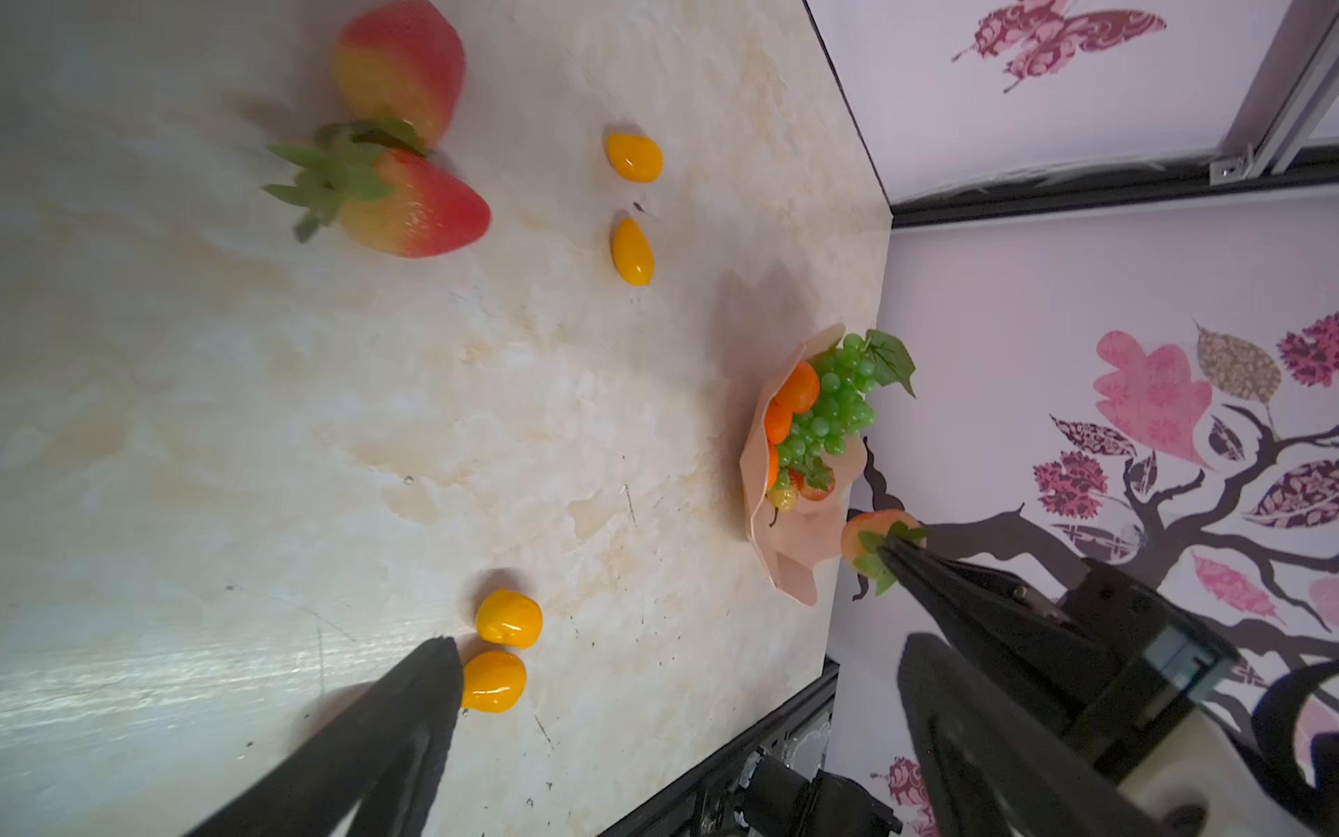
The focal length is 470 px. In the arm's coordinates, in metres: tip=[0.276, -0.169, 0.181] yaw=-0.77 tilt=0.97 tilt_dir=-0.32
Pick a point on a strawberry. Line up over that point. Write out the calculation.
Strawberry: at (871, 531)
Where the gripper would land: (358, 505)
Error right in the picture: about 0.159 m
Error up in the picture: about -0.022 m
Picture right, in the arm's axes = (cos(yaw), sin(yaw)) = (cos(-0.77), sin(-0.77)) = (0.718, -0.696)
Picture up, in the arm's axes = (-sin(yaw), cos(yaw)) = (0.696, 0.718)
Move = error right * picture right + error up * picture up = 0.159 * (0.718, -0.696) + (-0.022) * (0.696, 0.718) = (0.099, -0.126) m
Goal = tip + move = (0.276, -0.169) + (0.099, -0.126) = (0.375, -0.295) m
Distance to move = sqrt(0.099^2 + (-0.126)^2) = 0.160 m
Lined up before moving (within 0.02 m)? 0.160 >= 0.02, so no
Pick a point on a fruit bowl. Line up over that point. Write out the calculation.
Fruit bowl: at (786, 561)
Where the gripper would land: (358, 505)
Error right in the picture: about 0.355 m
Error up in the picture: about -0.139 m
Picture right, in the arm's axes = (cos(yaw), sin(yaw)) = (cos(-0.77), sin(-0.77)) = (0.718, -0.696)
Picture up, in the arm's axes = (-sin(yaw), cos(yaw)) = (0.696, 0.718)
Move = error right * picture right + error up * picture up = 0.355 * (0.718, -0.696) + (-0.139) * (0.696, 0.718) = (0.158, -0.347) m
Goal = tip + move = (0.276, -0.169) + (0.158, -0.347) = (0.434, -0.516) m
Distance to move = sqrt(0.158^2 + (-0.347)^2) = 0.381 m
Lined up before moving (within 0.02 m)? 0.381 >= 0.02, so no
